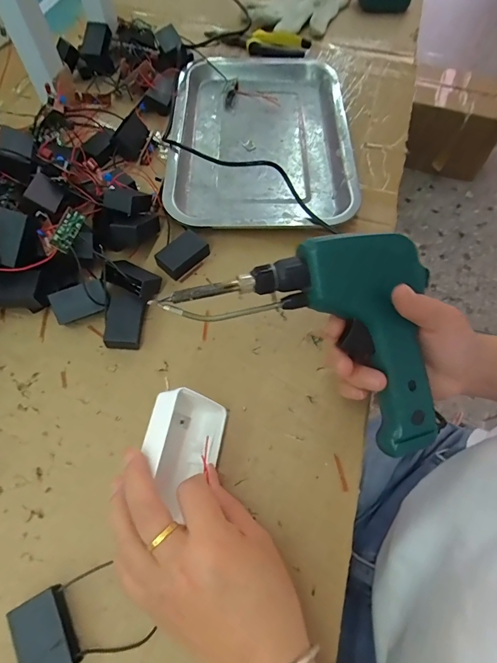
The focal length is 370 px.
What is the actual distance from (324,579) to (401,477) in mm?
165

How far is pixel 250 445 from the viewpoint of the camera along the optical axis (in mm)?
298

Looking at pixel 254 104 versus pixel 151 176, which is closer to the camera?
pixel 151 176

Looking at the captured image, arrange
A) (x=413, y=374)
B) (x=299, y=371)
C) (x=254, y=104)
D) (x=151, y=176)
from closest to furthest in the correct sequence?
(x=413, y=374) → (x=299, y=371) → (x=151, y=176) → (x=254, y=104)

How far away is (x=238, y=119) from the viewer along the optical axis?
483 millimetres

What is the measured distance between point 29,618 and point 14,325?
0.767 ft

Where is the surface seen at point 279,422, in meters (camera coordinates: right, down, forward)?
(0.026, 0.076, 0.306)

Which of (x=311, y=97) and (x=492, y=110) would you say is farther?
(x=492, y=110)

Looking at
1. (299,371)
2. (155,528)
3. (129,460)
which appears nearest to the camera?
(155,528)

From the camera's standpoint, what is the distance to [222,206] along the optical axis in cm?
41.5

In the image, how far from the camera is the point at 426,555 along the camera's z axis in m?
0.256

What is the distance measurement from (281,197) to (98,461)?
323 millimetres

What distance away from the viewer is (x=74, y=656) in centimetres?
23.0

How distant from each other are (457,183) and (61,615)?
6.153 ft

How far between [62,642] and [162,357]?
202 mm

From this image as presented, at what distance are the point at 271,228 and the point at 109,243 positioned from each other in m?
0.167

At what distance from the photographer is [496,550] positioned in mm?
202

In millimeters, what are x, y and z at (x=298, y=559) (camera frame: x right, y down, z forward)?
(35, 163, 264)

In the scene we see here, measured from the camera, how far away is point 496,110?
4.715 feet

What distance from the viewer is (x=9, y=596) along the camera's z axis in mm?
254

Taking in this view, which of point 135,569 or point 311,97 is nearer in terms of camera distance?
point 135,569

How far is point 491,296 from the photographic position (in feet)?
4.531

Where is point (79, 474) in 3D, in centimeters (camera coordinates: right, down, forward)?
(-13.1, 11.1, 28.7)
